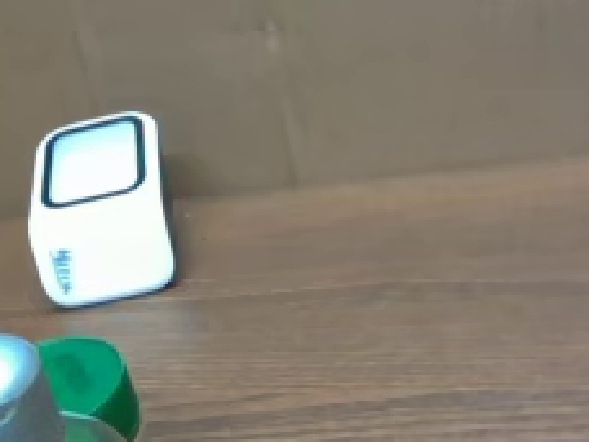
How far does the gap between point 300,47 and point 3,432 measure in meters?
0.464

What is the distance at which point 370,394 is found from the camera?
1.343 feet

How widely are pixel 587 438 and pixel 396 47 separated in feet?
1.012

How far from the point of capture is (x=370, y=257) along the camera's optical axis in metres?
0.531

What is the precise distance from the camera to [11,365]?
0.179 meters

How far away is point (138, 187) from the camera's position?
20.78 inches

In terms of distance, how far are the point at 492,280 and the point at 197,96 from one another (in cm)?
26.5

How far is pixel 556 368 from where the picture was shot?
407 millimetres

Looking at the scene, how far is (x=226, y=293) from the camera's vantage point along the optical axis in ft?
1.708

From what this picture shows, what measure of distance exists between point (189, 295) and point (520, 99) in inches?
10.03

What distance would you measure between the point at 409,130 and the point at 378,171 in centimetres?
3.8

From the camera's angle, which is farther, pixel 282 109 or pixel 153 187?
pixel 282 109

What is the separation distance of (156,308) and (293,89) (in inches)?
7.77

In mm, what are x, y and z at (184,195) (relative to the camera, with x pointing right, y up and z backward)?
(-90, 21, -674)

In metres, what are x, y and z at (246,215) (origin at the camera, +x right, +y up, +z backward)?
(-0.037, 0.004, -0.620)

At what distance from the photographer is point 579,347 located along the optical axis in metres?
0.419

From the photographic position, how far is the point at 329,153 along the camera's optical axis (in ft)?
2.075

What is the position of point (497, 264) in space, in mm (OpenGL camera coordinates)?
(110, -25, -496)

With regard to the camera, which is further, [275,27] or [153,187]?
[275,27]

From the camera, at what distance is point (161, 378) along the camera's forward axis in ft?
1.473
